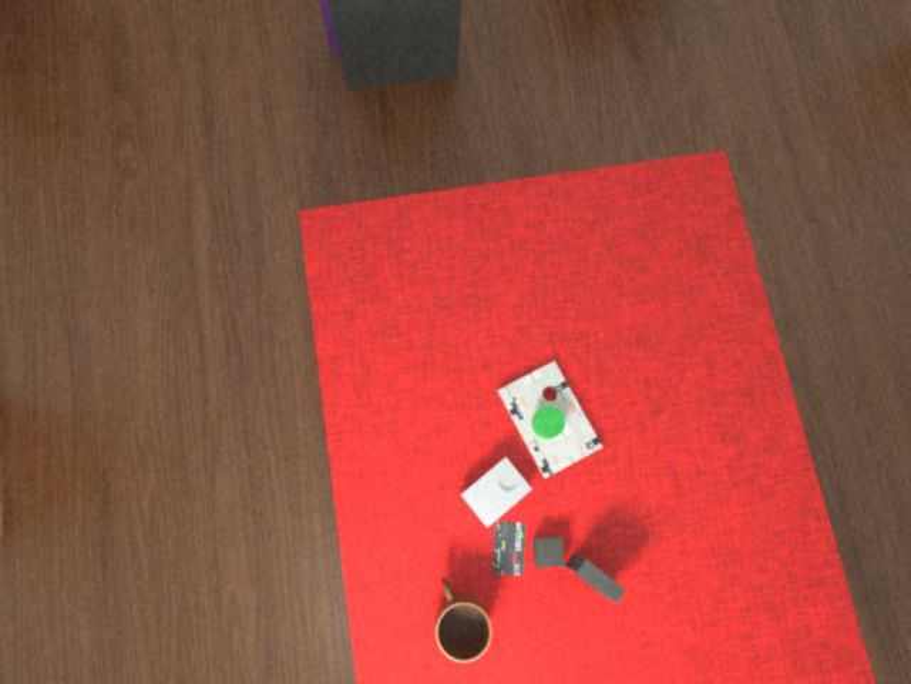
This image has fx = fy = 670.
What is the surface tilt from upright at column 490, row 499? 90°
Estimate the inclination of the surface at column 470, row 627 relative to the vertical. 90°
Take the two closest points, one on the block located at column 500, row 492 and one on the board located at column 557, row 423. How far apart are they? 0.034 m
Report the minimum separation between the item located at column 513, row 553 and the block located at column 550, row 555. 0.011 m
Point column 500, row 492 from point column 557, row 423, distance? 0.152 m
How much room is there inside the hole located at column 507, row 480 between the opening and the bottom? 0.008 m
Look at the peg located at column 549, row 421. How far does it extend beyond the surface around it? 0.030 m
